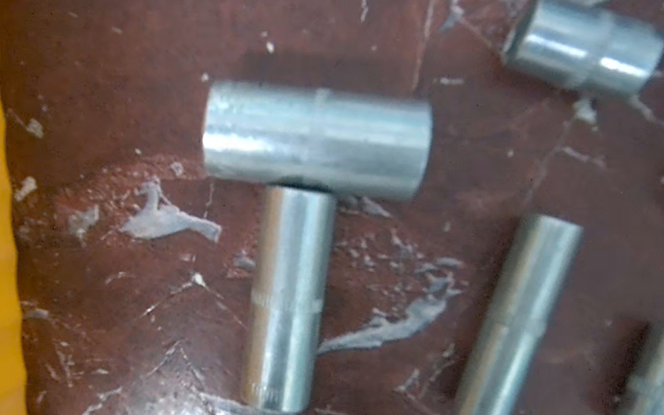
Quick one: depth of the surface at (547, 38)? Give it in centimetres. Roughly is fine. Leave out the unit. 11
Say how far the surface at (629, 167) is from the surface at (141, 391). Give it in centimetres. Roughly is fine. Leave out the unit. 13
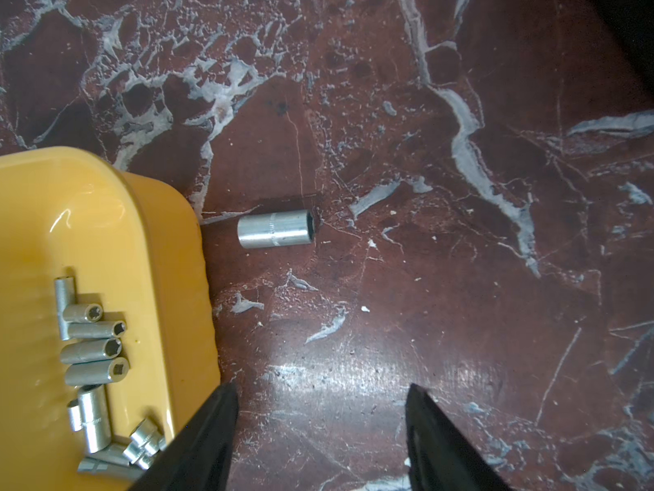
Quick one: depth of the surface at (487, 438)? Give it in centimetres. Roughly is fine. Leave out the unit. 18
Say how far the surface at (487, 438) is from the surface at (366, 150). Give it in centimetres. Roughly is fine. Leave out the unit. 18
